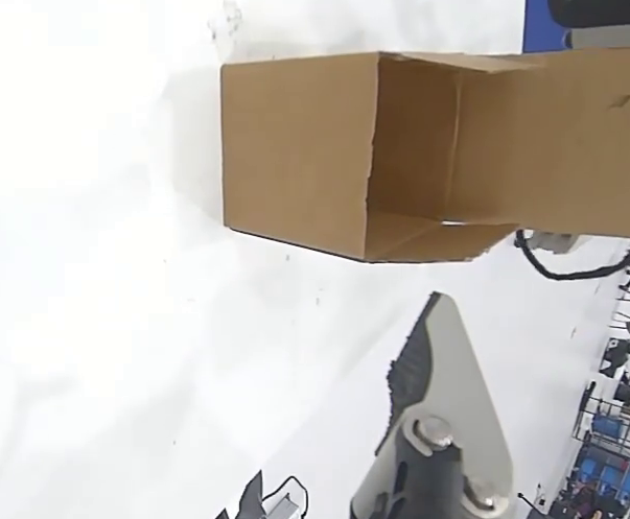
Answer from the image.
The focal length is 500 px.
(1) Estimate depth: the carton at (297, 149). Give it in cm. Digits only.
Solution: 22.5
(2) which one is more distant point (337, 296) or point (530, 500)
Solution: point (530, 500)
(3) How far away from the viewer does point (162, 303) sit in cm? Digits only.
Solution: 24.0
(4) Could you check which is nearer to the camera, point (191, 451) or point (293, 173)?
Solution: point (293, 173)
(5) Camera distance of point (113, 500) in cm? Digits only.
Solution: 24.2
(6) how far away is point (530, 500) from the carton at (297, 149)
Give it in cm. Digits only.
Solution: 676.2
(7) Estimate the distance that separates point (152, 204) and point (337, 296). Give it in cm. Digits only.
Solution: 19.2
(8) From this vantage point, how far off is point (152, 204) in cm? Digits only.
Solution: 22.2
